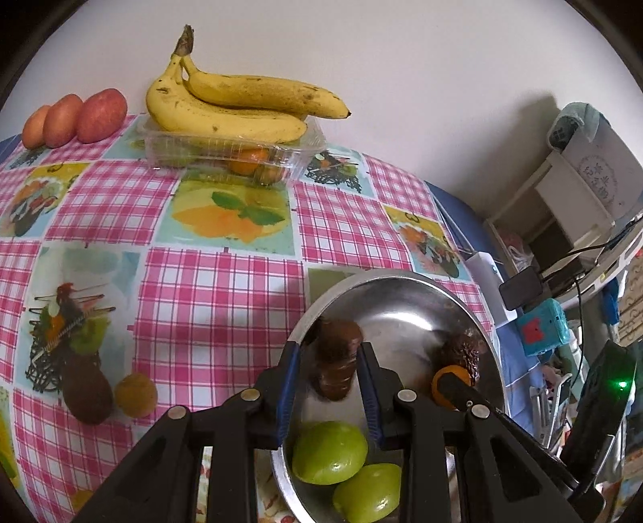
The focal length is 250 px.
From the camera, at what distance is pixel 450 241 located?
1.145 ft

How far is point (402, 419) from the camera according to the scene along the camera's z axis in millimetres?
68

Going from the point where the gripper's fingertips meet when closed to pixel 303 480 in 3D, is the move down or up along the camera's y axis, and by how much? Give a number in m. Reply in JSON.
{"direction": "down", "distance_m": 0.067}

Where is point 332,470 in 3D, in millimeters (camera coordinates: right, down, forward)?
(4, 98, 102)

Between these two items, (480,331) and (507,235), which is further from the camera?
(507,235)

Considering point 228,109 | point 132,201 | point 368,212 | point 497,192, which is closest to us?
point 132,201

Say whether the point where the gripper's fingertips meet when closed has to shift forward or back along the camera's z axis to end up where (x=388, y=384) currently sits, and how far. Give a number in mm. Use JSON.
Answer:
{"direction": "back", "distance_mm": 47}

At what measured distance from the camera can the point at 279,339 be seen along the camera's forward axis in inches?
6.52

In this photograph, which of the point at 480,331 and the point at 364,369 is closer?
the point at 364,369

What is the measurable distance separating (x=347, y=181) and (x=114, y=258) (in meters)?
0.282

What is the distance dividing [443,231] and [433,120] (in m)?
0.199

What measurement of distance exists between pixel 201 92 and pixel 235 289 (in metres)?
0.199

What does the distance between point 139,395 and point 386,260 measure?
233 mm

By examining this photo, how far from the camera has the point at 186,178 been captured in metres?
0.199

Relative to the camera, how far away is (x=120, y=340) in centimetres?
11.6

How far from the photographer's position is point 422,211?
1.172 ft

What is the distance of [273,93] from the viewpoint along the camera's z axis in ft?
0.617

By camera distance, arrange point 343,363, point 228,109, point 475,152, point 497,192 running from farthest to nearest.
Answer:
point 497,192
point 475,152
point 228,109
point 343,363

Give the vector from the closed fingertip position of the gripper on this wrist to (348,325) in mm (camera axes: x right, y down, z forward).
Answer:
(13, -11, 3)

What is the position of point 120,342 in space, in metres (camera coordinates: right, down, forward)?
(-0.132, 0.038, 0.115)

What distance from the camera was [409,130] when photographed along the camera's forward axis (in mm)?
345

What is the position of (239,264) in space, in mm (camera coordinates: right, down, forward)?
(-64, -13, 176)

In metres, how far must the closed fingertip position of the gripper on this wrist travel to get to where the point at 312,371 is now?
0.038

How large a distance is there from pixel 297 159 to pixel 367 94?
20.2 centimetres

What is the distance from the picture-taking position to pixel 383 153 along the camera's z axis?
0.382 metres

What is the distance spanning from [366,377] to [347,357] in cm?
3.6

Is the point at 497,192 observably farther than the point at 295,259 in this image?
Yes
